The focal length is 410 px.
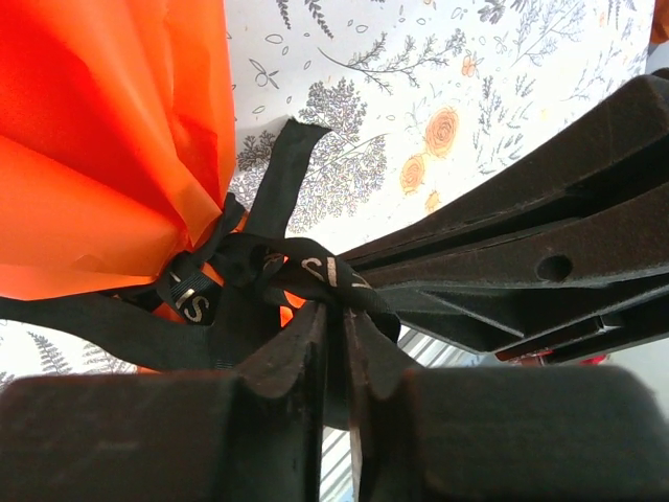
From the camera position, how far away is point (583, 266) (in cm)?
10.9

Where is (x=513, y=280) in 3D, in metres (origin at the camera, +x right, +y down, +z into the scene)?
(0.053, 0.008, 0.118)

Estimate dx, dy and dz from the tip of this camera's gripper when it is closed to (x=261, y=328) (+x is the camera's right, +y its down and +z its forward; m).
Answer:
(-0.029, 0.012, 0.015)

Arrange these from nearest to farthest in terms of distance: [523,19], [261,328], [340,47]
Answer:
[261,328] < [340,47] < [523,19]

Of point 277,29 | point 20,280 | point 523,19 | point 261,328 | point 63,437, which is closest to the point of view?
point 63,437

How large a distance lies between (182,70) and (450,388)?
0.14m

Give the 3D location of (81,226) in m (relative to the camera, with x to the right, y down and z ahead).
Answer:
(-0.074, -0.008, 0.121)

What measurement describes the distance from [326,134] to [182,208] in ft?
0.42

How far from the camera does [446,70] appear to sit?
0.29 m

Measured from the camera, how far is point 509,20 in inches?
12.55

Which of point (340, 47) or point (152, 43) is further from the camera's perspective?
point (340, 47)

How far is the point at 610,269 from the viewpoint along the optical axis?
0.10 meters

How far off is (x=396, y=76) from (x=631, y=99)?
17.5 cm

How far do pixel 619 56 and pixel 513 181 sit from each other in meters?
0.47

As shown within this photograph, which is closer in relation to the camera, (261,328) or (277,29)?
(261,328)

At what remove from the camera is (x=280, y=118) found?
0.23 meters

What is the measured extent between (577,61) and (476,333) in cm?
38.2

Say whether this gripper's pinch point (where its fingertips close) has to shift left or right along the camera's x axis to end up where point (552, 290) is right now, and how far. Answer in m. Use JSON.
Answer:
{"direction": "right", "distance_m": 0.073}

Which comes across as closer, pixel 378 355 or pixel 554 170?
pixel 378 355

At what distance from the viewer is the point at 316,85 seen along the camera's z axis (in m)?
0.23

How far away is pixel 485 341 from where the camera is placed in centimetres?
16.0

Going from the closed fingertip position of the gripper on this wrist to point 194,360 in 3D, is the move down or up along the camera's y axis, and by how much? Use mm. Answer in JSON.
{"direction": "down", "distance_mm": 23}

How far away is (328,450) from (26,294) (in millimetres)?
308

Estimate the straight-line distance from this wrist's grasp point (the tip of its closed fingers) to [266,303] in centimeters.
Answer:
3.2

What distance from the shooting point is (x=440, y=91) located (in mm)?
297

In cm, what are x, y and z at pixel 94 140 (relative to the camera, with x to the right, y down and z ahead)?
(-7.1, -3.3, 12.1)

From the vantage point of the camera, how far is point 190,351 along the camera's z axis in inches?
6.20
